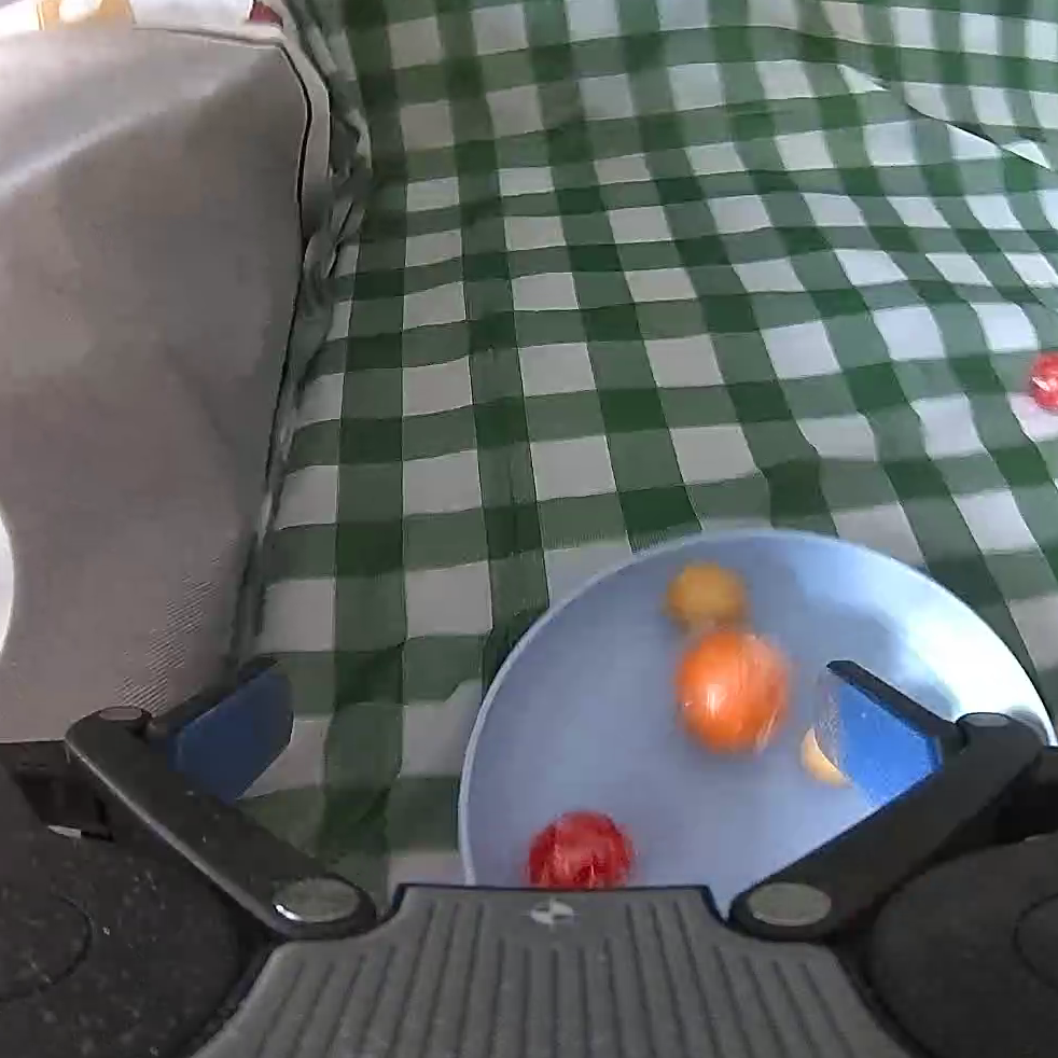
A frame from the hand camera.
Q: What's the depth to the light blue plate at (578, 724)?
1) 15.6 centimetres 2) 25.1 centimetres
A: 2)
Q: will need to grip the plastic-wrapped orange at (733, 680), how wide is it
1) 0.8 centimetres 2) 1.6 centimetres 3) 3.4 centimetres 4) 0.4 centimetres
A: 3)
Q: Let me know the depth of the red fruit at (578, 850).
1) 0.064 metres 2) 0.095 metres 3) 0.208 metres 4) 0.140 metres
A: 3)
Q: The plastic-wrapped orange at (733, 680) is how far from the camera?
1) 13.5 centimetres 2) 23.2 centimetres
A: 2)
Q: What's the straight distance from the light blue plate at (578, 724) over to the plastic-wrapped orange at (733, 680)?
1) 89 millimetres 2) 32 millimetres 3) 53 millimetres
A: 3)
